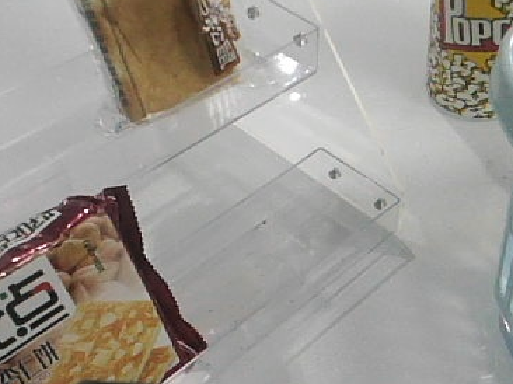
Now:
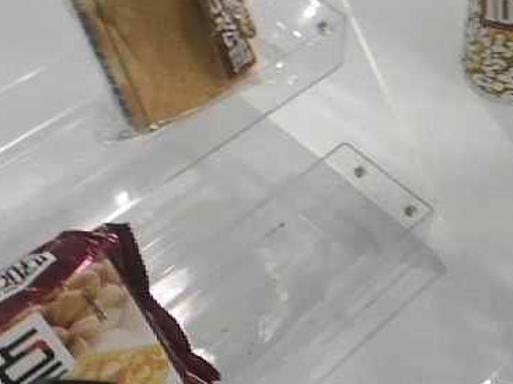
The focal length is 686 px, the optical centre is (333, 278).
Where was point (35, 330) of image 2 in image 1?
[42, 271]
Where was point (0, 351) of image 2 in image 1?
[10, 287]
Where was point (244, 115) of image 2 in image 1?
[230, 132]
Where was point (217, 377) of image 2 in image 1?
[205, 347]
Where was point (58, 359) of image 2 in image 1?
[60, 302]
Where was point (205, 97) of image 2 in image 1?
[194, 92]
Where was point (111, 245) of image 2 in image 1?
[110, 206]
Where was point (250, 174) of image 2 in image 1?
[235, 180]
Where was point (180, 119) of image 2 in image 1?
[170, 109]
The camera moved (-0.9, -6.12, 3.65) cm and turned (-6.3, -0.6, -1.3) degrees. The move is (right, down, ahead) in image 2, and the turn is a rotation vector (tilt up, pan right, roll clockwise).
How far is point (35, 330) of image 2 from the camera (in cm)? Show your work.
Same point in image 1: (42, 271)
Lens distortion: small
Without the rotation = (42, 271) rotated by (6.3, 0.6, 1.3) degrees = (49, 189)
Parallax in y = 189 - 330 = -141 px
Pixels from centre = 189 - 278 = -89 px
Depth = (focal length · move down - pixels from centre · move ahead) / parallax = (686 · (-6.12) - (-89) · 3.65) / (-141) = (-4198.32 - (-324.85)) / (-141) = -3873.47 / (-141) = 27.5 cm
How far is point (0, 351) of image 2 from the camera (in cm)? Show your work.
Same point in image 1: (10, 287)
Lens distortion: small
Without the rotation = (10, 287) rotated by (6.3, 0.6, 1.3) degrees = (18, 204)
Parallax in y = 204 - 351 = -147 px
Pixels from centre = 204 - 278 = -74 px
Depth = (focal length · move down - pixels from centre · move ahead) / parallax = (686 · (-6.12) - (-74) · 3.65) / (-147) = (-4198.32 - (-270.1)) / (-147) = -3928.22 / (-147) = 26.7 cm
